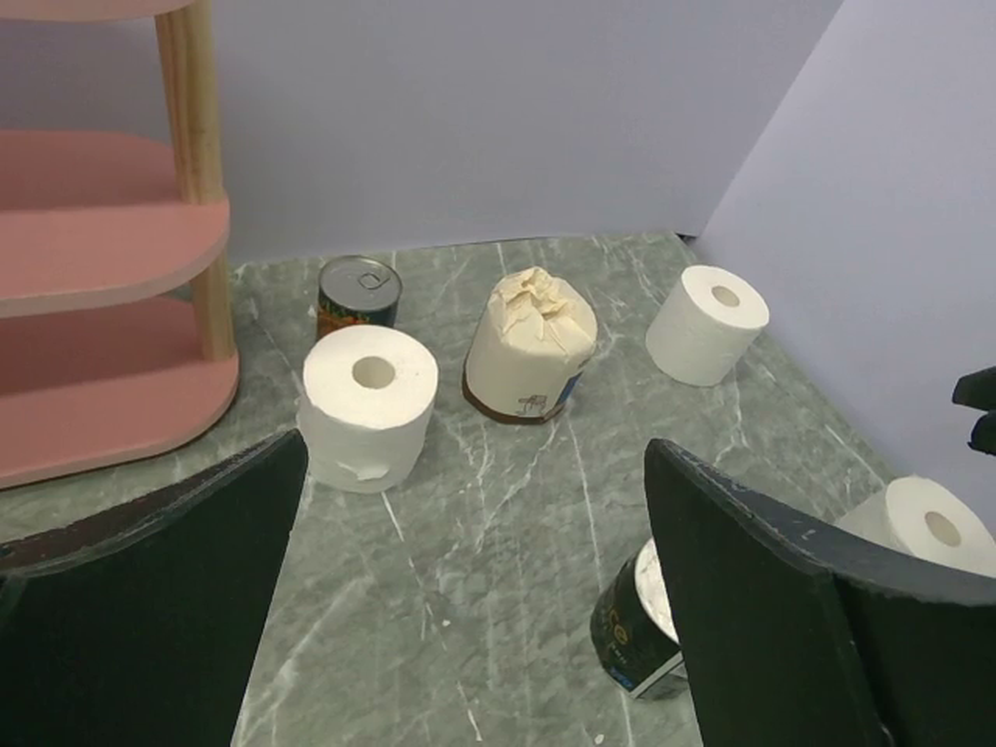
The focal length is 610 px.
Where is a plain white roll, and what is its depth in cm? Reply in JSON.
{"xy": [710, 318], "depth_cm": 67.7}
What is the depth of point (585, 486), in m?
0.60
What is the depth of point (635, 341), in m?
0.77
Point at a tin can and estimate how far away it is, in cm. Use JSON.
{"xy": [358, 287], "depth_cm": 54.9}
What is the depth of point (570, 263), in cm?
84.7
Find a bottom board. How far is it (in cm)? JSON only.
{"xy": [112, 385], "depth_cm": 50.9}
